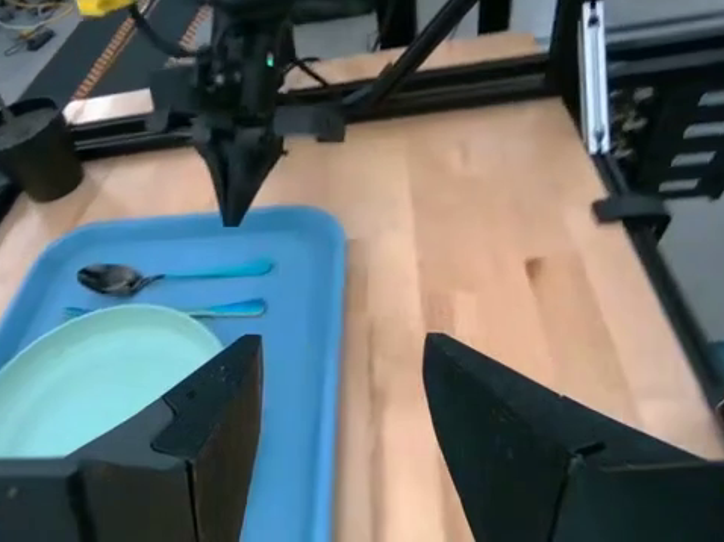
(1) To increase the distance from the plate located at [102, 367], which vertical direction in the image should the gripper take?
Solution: up
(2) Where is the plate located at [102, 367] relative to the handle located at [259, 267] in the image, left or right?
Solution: left
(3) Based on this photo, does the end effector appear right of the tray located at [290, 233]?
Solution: yes
